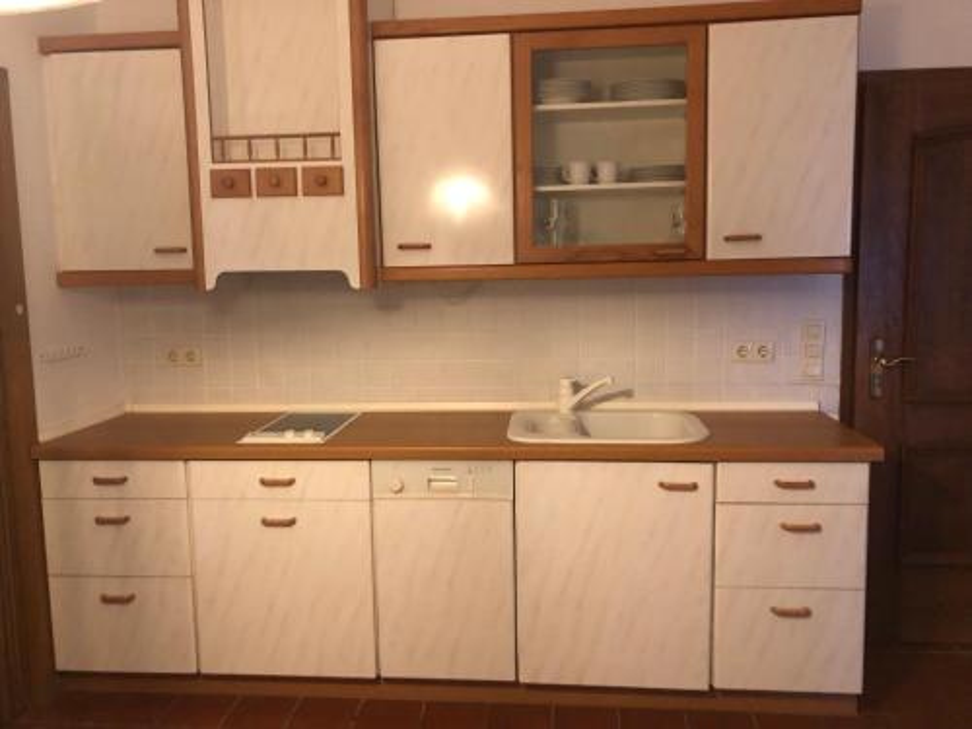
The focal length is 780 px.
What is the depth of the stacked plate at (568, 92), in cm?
244.7
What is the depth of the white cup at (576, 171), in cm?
249.8
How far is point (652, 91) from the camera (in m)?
2.428
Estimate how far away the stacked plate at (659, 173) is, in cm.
245.5
